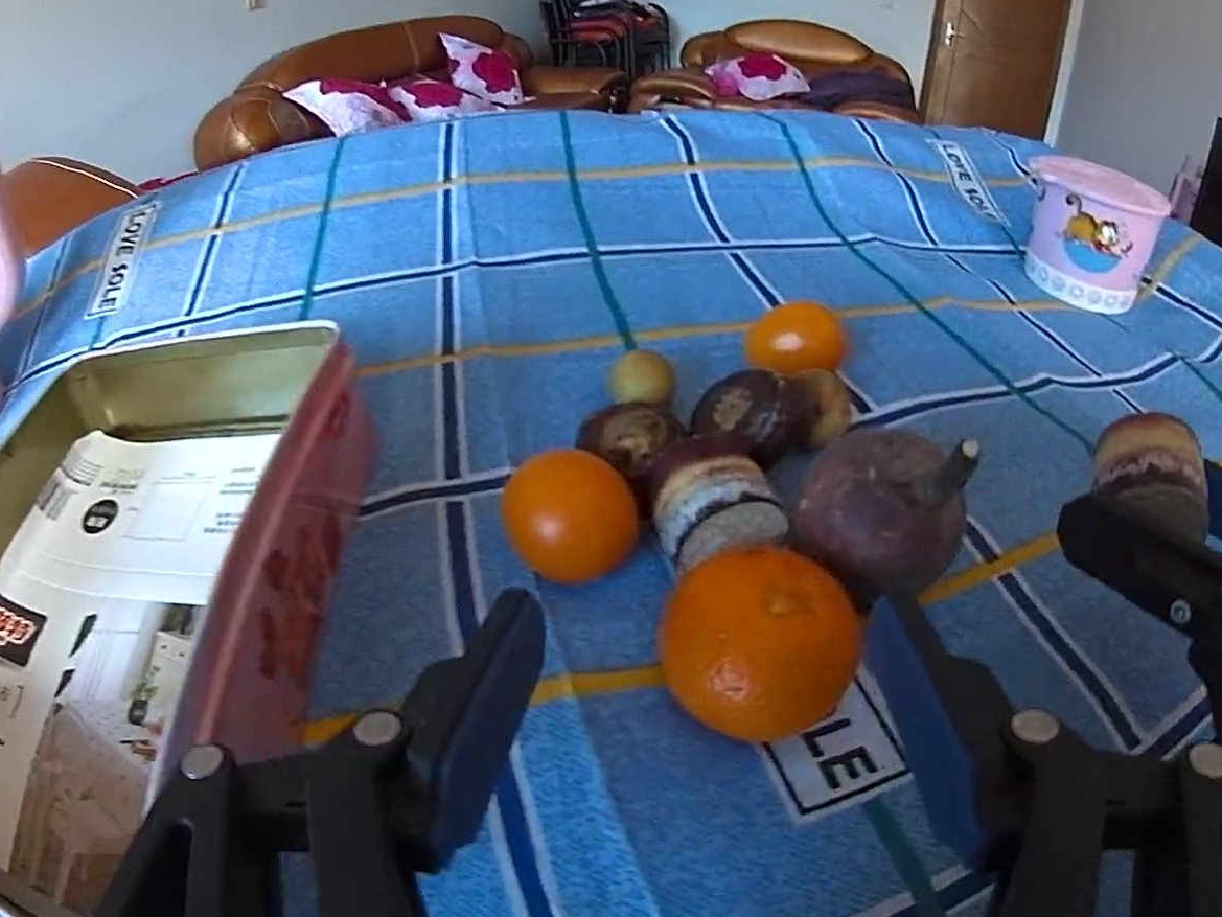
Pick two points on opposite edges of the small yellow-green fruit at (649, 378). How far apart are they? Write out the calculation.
True span ≈ 2.4 cm
Endpoints: (608, 375), (675, 380)
Apparent span = sqrt((675 - 608)^2 + (380 - 375)^2) = 67 px
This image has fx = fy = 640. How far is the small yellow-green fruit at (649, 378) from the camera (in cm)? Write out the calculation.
Depth = focal length * true span / apparent span = 640 * 2.4 / 67 = 22.9 cm
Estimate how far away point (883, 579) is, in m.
0.157
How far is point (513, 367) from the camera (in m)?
0.251
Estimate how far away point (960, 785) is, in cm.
6.7
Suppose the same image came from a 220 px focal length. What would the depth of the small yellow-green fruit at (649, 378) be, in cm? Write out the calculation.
Depth = focal length * true span / apparent span = 220 * 2.4 / 67 = 7.9 cm
